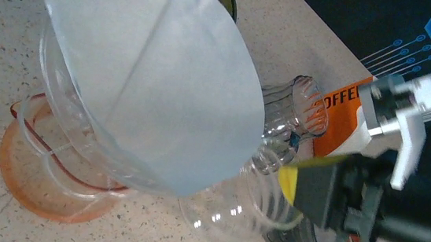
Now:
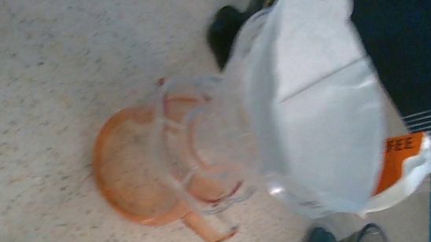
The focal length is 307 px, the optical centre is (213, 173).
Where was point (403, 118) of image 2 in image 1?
[360, 60]
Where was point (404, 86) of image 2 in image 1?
[355, 27]
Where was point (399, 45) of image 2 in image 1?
out of view
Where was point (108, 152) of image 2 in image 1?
[23, 176]
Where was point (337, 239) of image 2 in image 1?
hidden
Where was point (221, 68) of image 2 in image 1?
hidden
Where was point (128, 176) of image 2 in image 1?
[52, 195]
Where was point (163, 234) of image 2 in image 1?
out of view
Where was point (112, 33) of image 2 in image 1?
out of view
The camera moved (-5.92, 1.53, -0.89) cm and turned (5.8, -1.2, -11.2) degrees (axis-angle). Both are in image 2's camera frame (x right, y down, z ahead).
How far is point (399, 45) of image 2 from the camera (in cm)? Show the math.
In image 1: out of view, so can't triangulate
Estimated depth: about 60.5 cm
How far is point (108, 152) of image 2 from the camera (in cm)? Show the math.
In image 1: (23, 176)
Lens distortion: small
With the camera's turn undone = (23, 176) rotated by (-5.8, 1.2, 11.2) degrees = (32, 171)
Shift in x = 32 - 108 = -76 px
Pixels from centre = 32 - 213 = -181 px
Depth = (focal length * move right - pixels from centre * move ahead) / shift = (307 * (-5.92) - (-181) * (-0.89)) / (-76) = (-1817.44 - 161.09) / (-76) = -1978.53 / (-76) = 26.0 cm
